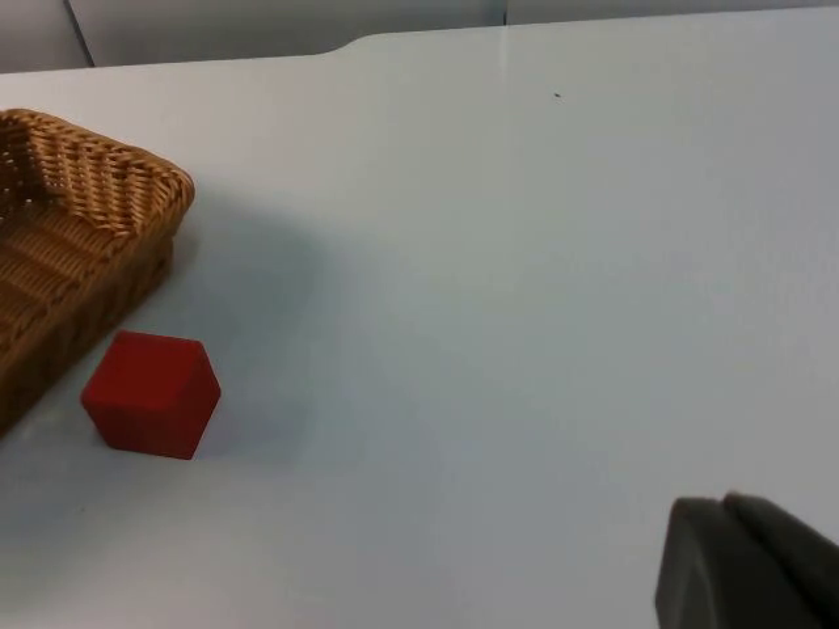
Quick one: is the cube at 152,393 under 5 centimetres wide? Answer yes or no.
no
